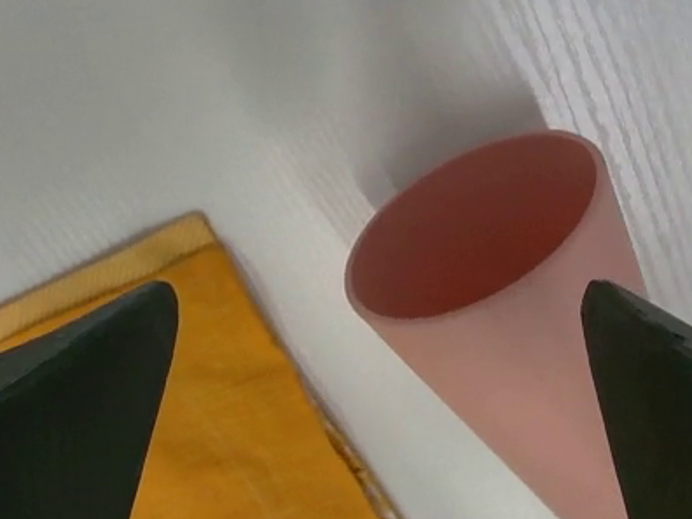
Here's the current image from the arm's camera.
end effector tip to the pink cup distance: 8.9 cm
L/R of the cloth at (261, 514) w.r.t. gripper: Left
fingertips to the cloth at (261, 514) along approach axis: 0.7 cm
